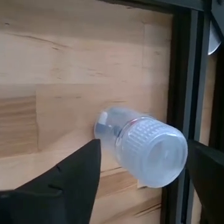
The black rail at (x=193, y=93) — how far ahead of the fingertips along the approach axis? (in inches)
Approximately 2.2 inches
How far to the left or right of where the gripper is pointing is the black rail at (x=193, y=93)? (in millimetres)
41 millimetres right
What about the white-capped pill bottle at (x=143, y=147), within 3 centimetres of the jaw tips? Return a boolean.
True
